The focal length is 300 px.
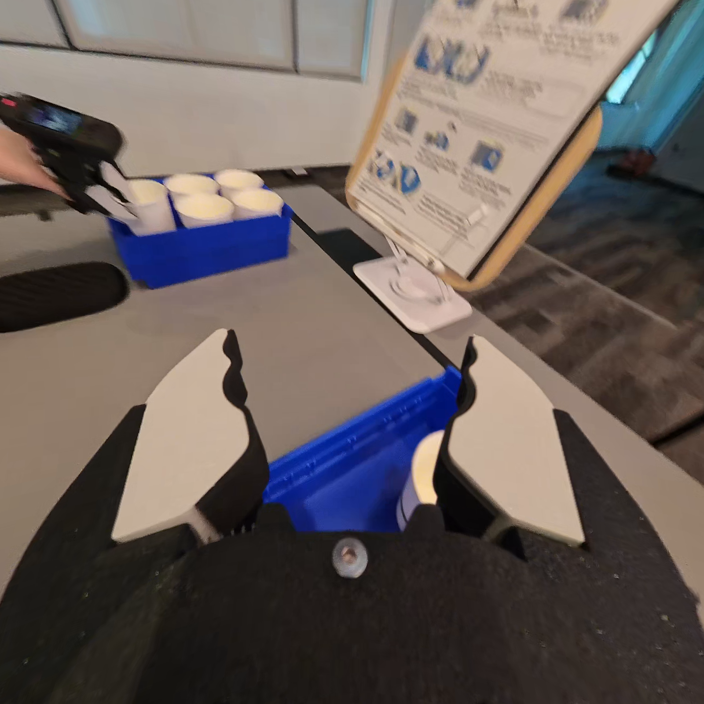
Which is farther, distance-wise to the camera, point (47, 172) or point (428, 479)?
point (47, 172)

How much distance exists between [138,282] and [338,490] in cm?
49.7

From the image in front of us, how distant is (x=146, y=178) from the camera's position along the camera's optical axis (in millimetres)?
2390

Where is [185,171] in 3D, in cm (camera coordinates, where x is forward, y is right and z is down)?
(251.9, -142.1, -154.0)

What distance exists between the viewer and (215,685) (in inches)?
1.44

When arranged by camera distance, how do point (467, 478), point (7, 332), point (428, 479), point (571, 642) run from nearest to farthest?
point (571, 642) → point (467, 478) → point (428, 479) → point (7, 332)

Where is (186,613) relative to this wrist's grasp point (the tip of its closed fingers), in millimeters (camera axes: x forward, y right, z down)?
(-101, -23, 47)

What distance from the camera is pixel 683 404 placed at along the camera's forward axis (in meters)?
1.51

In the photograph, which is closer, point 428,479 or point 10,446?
point 428,479

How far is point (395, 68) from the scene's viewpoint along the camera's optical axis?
45.7 centimetres

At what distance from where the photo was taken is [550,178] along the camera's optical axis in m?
0.33

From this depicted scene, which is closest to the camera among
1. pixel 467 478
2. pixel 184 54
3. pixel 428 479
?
pixel 467 478

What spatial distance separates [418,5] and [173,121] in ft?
7.25

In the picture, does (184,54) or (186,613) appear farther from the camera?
(184,54)

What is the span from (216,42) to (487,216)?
300.2 centimetres

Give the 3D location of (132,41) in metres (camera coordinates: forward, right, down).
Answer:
(1.954, -1.449, -2.053)

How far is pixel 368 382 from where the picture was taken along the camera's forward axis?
0.44 m

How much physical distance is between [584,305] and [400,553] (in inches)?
101.12

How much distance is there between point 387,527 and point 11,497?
0.38m

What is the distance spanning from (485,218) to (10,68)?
295.5cm

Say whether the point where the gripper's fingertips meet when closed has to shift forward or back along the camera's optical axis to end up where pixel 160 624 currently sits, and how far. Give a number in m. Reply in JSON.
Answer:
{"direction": "back", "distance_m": 0.102}

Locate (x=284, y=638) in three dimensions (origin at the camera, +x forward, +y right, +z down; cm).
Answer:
(4.0, -0.9, 3.9)

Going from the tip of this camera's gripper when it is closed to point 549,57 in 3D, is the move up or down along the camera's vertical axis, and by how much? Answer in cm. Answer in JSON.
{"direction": "up", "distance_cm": 31.2}

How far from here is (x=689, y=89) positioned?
4668mm

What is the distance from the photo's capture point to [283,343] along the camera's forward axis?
47.4 cm

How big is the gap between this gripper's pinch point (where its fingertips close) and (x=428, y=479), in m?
0.16

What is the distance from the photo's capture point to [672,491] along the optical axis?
0.39 meters
